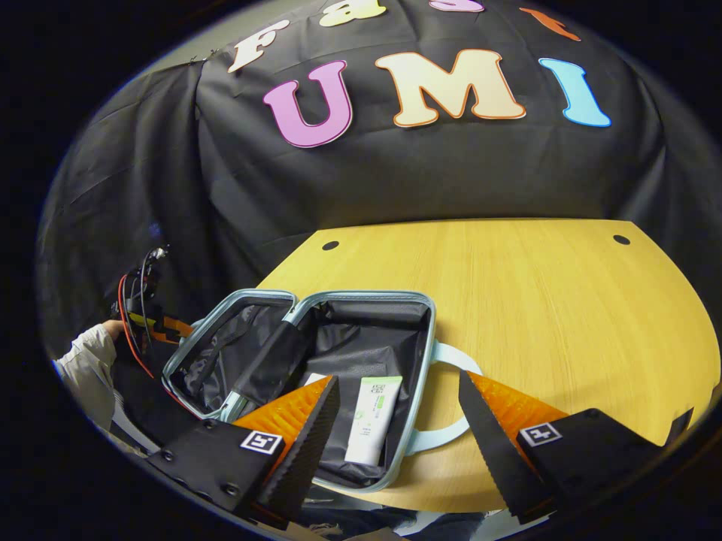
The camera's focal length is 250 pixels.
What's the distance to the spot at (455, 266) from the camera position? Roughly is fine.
Roughly 47 centimeters from the viewpoint.
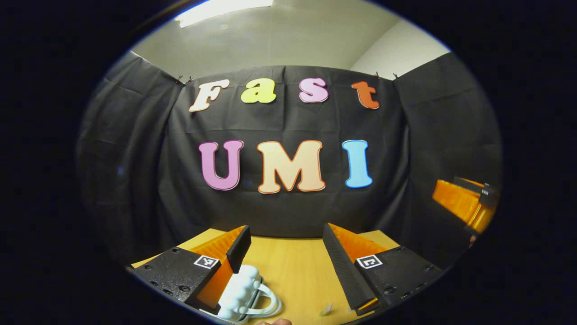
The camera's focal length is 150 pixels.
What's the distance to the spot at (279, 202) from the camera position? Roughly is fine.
Roughly 72 centimeters from the viewpoint.
